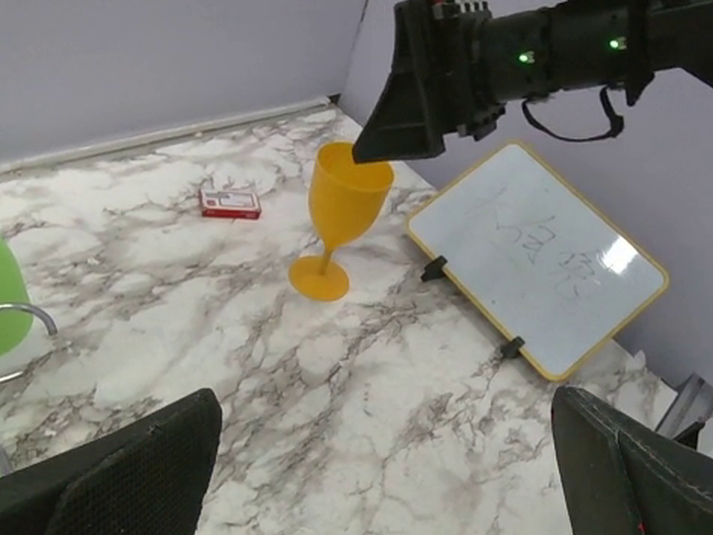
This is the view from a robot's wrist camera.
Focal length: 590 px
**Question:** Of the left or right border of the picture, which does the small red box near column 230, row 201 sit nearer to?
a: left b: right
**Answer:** a

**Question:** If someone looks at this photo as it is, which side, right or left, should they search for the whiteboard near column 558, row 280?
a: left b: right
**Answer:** b

